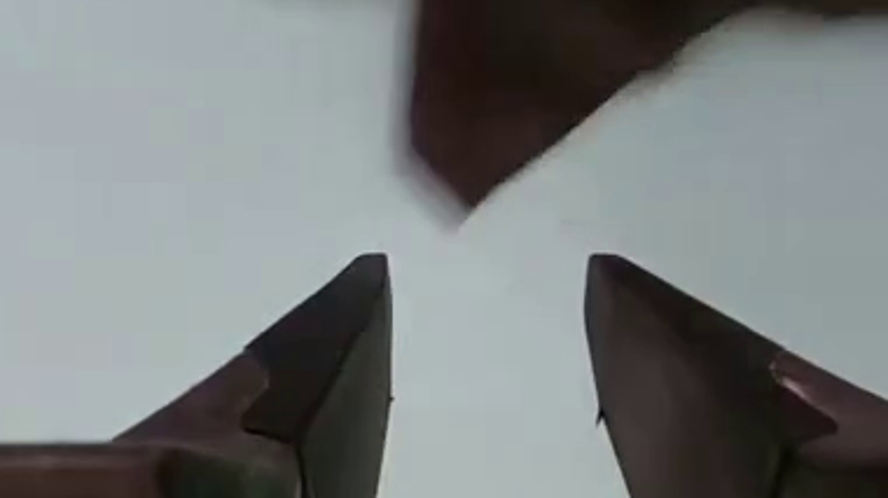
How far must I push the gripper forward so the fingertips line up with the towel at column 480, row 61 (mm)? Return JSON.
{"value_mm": 157}
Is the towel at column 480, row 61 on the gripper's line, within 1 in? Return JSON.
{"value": true}
